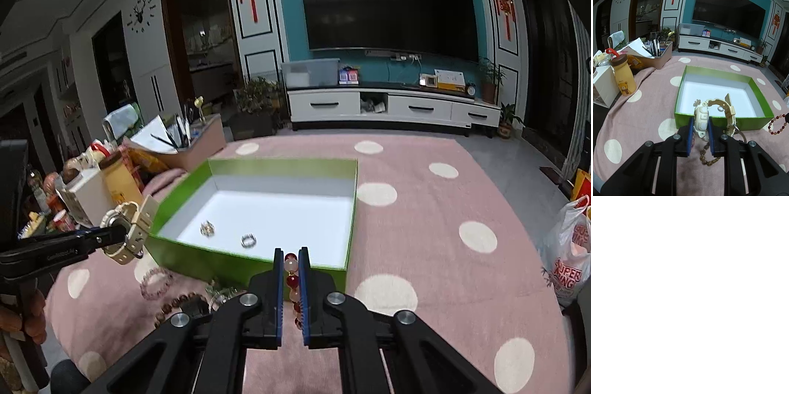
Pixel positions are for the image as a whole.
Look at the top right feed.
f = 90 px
camera range gap the surface at x=702, y=28 over the surface at x=762, y=147: 1.19 m.
camera depth of the cream watch near x=702, y=120: 0.10 m.
the surface at x=645, y=95 distance to camera: 0.30 m.
direct distance the surface at x=757, y=66–the cream watch near x=702, y=120: 2.66 m.
lens-to-surface at x=724, y=50 distance: 1.65 m.
true distance the surface at x=677, y=54 to the surface at x=726, y=28: 1.26 m.
depth at the surface at x=677, y=54: 1.66 m.
